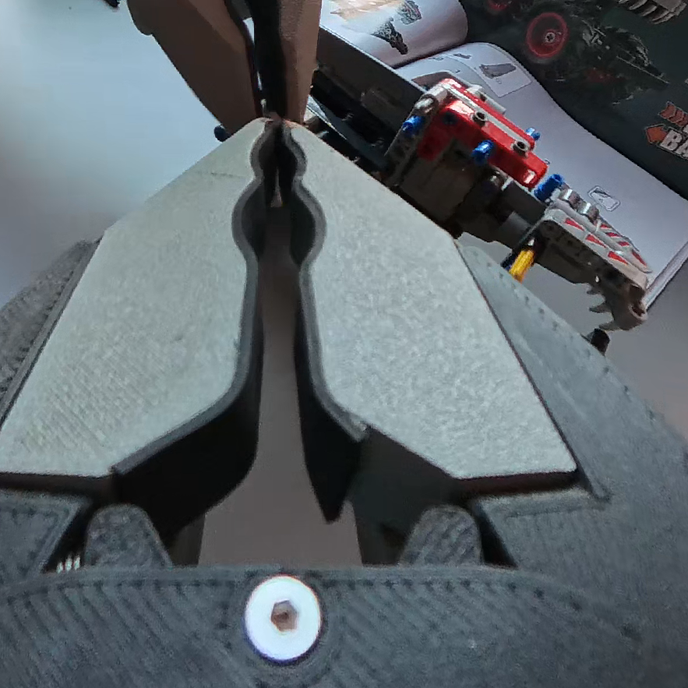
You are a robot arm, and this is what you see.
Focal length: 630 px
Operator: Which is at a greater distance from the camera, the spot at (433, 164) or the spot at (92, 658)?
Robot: The spot at (433, 164).
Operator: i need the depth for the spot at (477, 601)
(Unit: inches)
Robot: 2.3 inches.
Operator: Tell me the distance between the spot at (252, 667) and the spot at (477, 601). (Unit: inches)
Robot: 0.7 inches.
